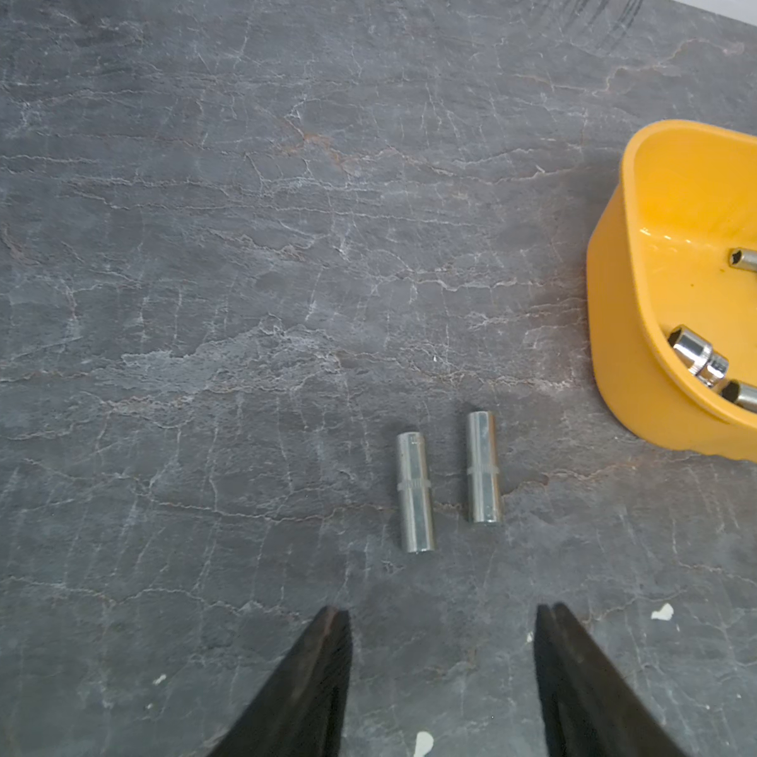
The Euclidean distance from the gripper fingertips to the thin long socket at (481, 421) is four inches.
